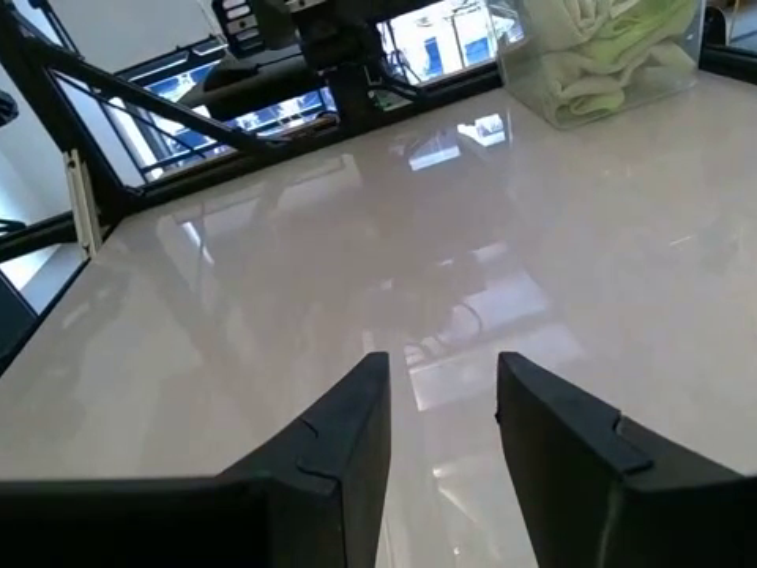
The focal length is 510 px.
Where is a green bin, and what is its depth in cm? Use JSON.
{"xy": [604, 57], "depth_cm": 48.2}
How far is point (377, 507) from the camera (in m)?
0.088
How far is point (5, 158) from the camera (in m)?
2.945
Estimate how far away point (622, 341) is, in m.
0.275
